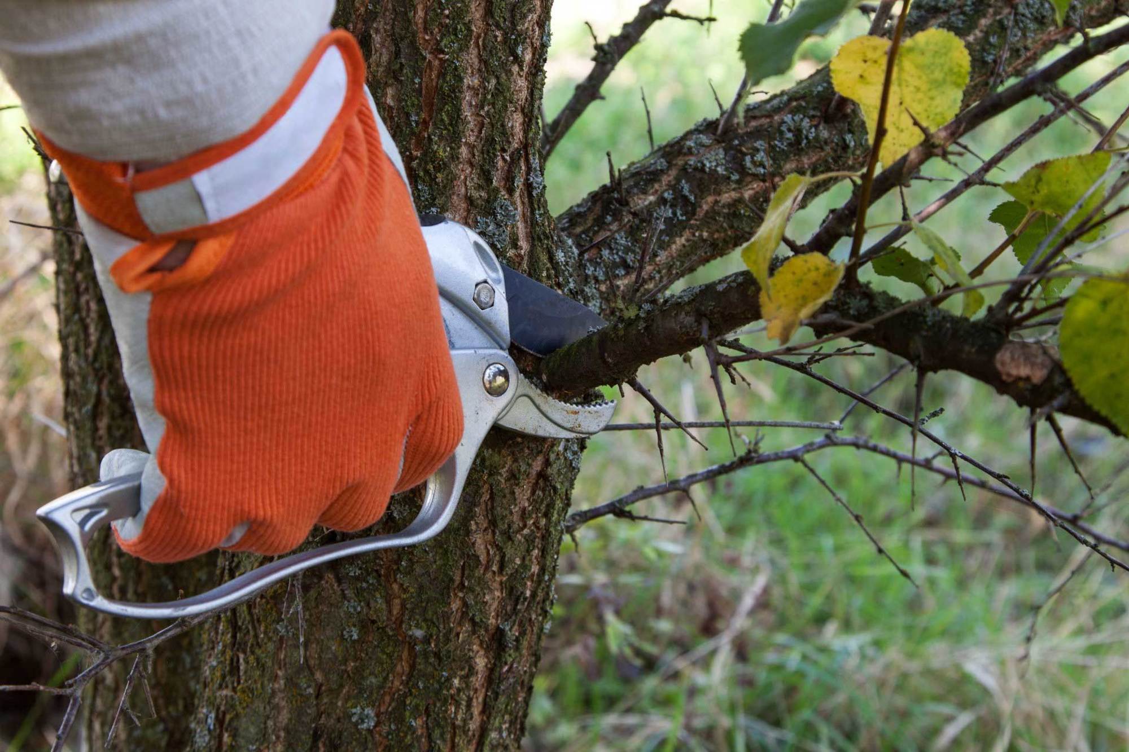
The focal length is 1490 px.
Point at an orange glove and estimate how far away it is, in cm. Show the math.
Pixel: (271, 325)
Opposite edges: (271, 551), (325, 36)
Apparent size = √((325 - 271)² + (551 - 36)²) = 518 px
True size ≈ 15.8 cm
Depth = focal length · true size / apparent size = 1490 · 15.8 / 518 = 45.4 cm
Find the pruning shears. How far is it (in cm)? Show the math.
Pixel: (483, 395)
Opposite edges: (72, 598), (587, 309)
Apparent size = √((587 - 72)² + (598 - 309)²) = 591 px
True size ≈ 21.9 cm
Depth = focal length · true size / apparent size = 1490 · 21.9 / 591 = 55.2 cm
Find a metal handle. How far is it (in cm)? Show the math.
Pixel: (243, 587)
Opposite edges: (63, 580), (510, 401)
Apparent size = √((510 - 63)² + (580 - 401)²) = 482 px
True size ≈ 16.6 cm
Depth = focal length · true size / apparent size = 1490 · 16.6 / 482 = 51.3 cm
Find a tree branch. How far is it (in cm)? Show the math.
Pixel: (847, 304)
Opposite edges: (553, 353), (1113, 426)
Apparent size = √((1113 - 553)² + (426 - 353)²) = 565 px
True size ≈ 17.9 cm
Depth = focal length · true size / apparent size = 1490 · 17.9 / 565 = 47.2 cm
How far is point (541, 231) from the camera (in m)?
0.597
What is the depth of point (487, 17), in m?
0.567
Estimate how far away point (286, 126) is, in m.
0.430
